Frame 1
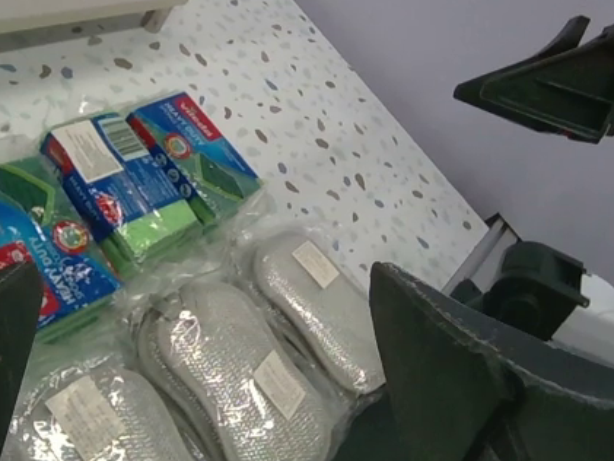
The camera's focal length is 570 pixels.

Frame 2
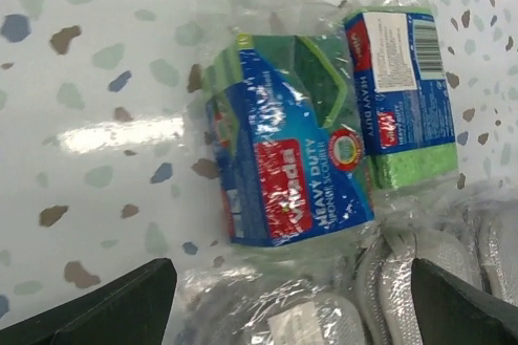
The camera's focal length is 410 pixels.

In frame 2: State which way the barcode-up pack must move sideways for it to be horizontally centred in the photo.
Left
